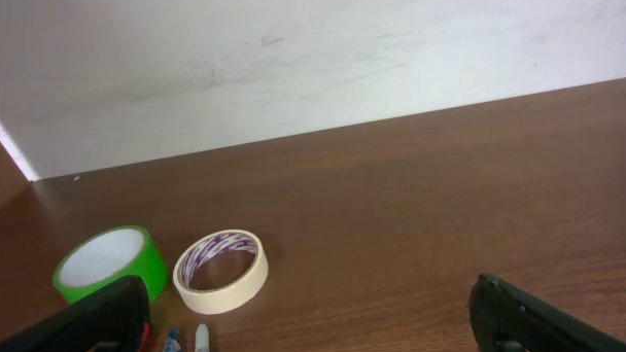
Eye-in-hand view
<question>Nudging the whitish tape roll at (215, 301) sideways with fingers on its right side in the camera's view: away from the gripper or toward the gripper? Answer in JSON.</question>
<answer>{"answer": "away from the gripper"}</answer>
<question>Asked which side of the green tape roll at (117, 254) the whitish tape roll at (215, 301) is on, which answer would be a lie, right or left? Answer in JSON.</question>
<answer>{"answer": "left"}</answer>
<question>If you faced the camera, which of your ears, left or right, would be farther from the green tape roll at (117, 254)? Answer in JSON.</question>
<answer>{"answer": "left"}</answer>
